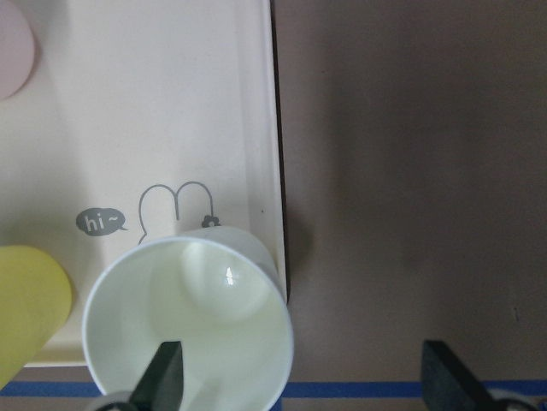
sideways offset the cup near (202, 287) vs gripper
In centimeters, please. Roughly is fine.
Probably 6 cm to the left.
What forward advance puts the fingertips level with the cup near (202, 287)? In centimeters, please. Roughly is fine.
7 cm.
